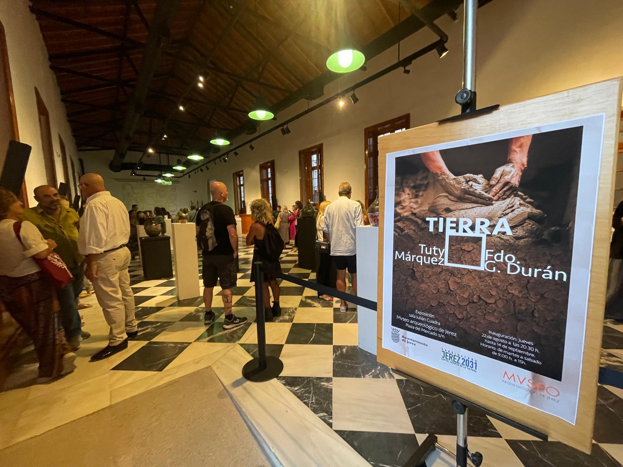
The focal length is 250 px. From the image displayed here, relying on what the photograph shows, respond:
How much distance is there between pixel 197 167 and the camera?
1736cm

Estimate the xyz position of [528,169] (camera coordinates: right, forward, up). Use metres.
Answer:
(0.53, 0.61, 0.16)

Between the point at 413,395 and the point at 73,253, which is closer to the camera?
the point at 413,395

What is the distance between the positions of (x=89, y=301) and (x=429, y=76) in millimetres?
7406

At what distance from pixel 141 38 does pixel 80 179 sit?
6.23 metres

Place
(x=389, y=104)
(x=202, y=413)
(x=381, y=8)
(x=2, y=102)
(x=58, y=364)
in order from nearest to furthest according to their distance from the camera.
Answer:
(x=202, y=413) → (x=58, y=364) → (x=2, y=102) → (x=381, y=8) → (x=389, y=104)

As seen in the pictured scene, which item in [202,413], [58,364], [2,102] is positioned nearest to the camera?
[202,413]

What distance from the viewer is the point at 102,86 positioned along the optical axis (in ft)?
25.4

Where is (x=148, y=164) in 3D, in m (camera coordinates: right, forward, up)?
(-10.39, 15.86, 4.42)

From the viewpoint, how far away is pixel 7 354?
6.21ft

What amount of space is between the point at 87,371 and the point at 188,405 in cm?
111

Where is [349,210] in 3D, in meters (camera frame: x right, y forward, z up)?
(0.45, 2.95, 0.27)

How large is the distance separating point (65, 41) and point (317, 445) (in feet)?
27.5

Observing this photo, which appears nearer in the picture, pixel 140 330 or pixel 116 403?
pixel 116 403

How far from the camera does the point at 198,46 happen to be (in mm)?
7156

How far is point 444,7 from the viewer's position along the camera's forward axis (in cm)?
419

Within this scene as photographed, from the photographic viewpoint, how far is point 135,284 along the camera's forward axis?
14.8 ft

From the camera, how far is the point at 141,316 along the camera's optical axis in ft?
10.2

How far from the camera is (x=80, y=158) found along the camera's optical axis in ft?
44.2

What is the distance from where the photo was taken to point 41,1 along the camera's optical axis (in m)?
4.18

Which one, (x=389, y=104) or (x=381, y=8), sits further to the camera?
(x=389, y=104)

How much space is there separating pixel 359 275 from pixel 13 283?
259 cm

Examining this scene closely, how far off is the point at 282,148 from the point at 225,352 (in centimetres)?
889
